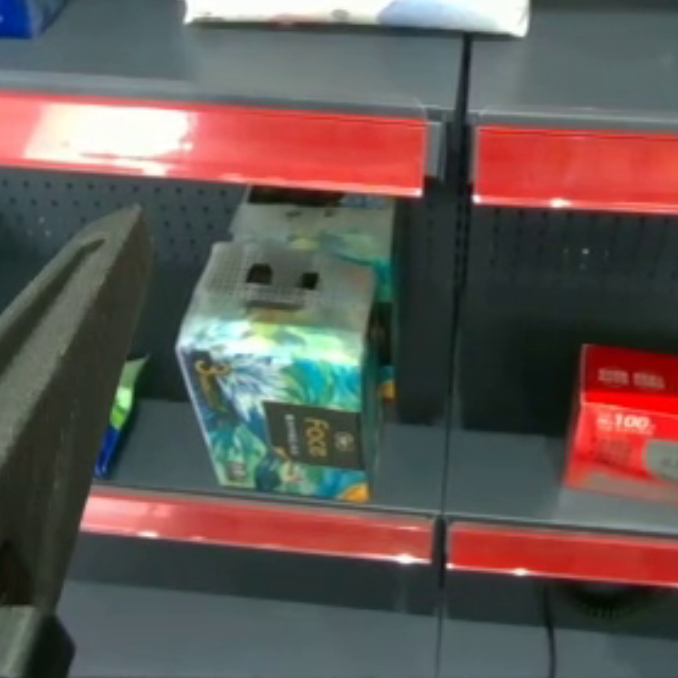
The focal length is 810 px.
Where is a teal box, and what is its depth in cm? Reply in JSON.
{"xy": [274, 342], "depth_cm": 56.3}
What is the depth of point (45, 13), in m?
0.462
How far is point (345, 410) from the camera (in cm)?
58.7
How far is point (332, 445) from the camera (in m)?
0.618
